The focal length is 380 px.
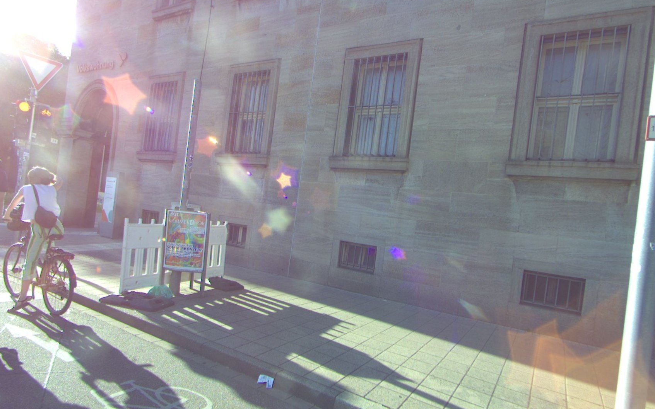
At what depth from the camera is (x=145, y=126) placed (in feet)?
37.4

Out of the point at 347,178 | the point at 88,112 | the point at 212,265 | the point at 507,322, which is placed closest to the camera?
the point at 507,322

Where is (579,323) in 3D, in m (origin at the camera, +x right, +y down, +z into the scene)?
(3.71, 1.69, 5.58)

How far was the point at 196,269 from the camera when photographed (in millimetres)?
5759

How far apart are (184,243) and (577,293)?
6011mm

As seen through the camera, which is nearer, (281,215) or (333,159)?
(333,159)

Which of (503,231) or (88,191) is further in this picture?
(88,191)

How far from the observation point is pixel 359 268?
7.54 meters

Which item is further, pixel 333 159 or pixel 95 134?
pixel 95 134

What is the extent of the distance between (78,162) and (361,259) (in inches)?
461

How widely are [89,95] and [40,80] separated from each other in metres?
5.45

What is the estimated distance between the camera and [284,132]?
8.76 meters

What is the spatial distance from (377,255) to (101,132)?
12.5m

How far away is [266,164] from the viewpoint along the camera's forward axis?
29.0ft

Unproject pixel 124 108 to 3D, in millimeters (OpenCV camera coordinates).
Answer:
(-6380, -2917, 12096)

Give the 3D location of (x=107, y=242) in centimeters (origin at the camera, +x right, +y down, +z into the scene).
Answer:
(-631, 104, 1083)

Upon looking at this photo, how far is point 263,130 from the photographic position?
9081 millimetres

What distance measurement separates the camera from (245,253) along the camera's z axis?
8.97m

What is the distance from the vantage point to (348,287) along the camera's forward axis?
754 centimetres

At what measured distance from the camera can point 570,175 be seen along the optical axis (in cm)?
578

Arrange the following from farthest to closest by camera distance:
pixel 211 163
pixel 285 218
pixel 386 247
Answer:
pixel 211 163 > pixel 285 218 > pixel 386 247

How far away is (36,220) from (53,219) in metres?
0.17

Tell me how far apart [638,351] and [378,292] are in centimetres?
390
